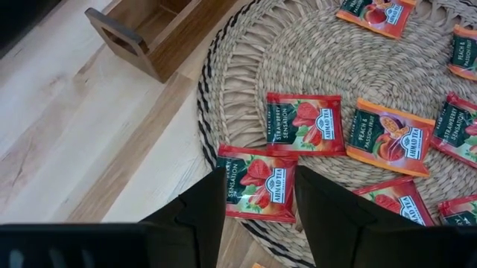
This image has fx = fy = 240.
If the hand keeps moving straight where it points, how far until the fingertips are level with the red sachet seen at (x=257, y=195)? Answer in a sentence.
The forward offset of the red sachet seen at (x=257, y=195) from the gripper's fingertips along the gripper's axis is 8.6 cm.

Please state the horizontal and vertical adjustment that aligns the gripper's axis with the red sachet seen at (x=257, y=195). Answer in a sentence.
The in-plane displacement from the gripper axis to the red sachet seen at (x=257, y=195) amounts to 0.5 cm to the right and 6.5 cm down.

